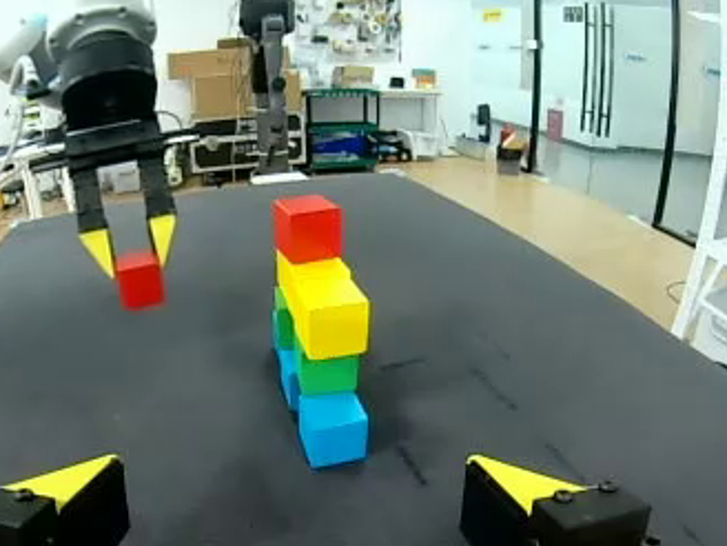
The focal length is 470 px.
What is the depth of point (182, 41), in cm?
367.9
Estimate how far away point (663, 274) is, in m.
2.151
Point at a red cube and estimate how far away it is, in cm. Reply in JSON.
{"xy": [138, 282], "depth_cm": 30.5}
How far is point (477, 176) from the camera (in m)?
3.961
